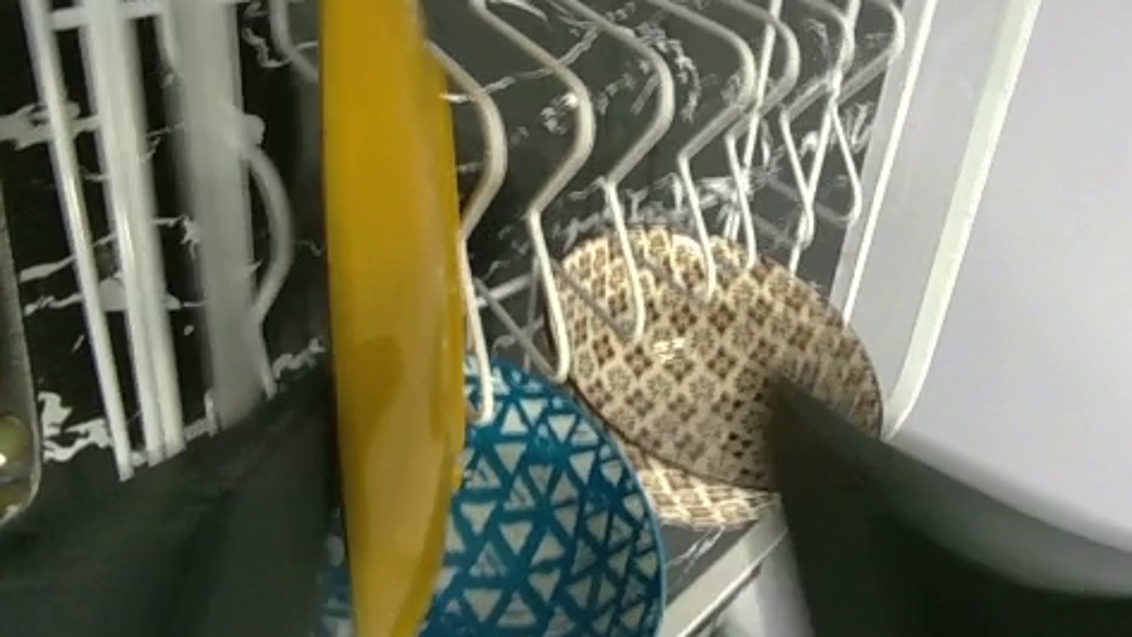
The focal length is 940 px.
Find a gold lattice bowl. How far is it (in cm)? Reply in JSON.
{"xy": [695, 477], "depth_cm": 29.9}
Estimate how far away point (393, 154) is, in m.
0.130
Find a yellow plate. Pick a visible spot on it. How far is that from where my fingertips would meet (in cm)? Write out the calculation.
Where the fingertips would meet: pixel (546, 372), depth ≈ 14.9 cm
Yellow plate: pixel (391, 173), depth ≈ 12.9 cm
Forward = object depth - fingertip depth = 12.9 - 14.9 = -2.0 cm
Right of the fingertips ≈ -2.1 cm
Down from the fingertips ≈ -3.0 cm
Total distance = √(forward² + right² + down²) = √((-2.0)² + (-2.1)² + (-3.0)²) = 4.2 cm
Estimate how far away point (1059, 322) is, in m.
0.525
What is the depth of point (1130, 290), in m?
0.495
